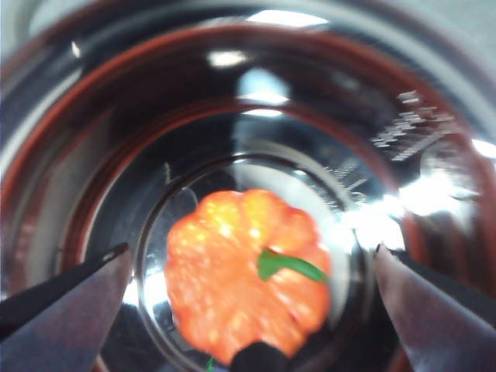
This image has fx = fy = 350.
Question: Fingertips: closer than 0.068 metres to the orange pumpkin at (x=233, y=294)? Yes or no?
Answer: yes

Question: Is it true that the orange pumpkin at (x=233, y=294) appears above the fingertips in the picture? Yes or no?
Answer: no

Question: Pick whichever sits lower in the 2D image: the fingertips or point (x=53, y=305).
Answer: point (x=53, y=305)

